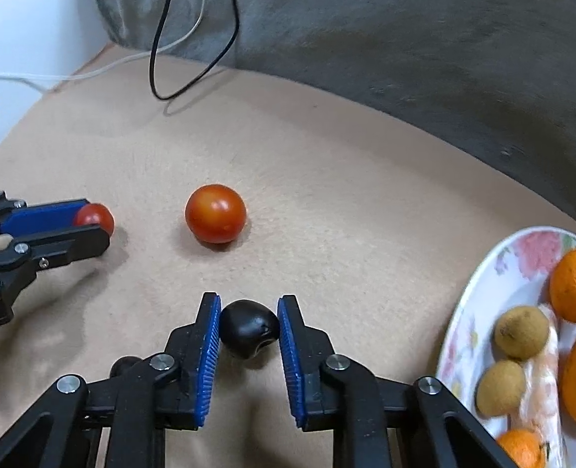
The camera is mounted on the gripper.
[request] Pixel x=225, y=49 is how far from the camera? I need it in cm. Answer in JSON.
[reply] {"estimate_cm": 24.0}
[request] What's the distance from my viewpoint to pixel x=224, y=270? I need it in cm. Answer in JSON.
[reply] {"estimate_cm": 15.6}
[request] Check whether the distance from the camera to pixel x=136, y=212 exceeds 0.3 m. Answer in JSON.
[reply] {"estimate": false}
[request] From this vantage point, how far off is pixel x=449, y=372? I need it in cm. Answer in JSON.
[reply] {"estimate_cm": 10.0}
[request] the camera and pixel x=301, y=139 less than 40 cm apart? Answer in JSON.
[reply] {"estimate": true}
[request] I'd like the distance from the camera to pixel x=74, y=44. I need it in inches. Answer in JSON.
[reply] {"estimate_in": 10.6}
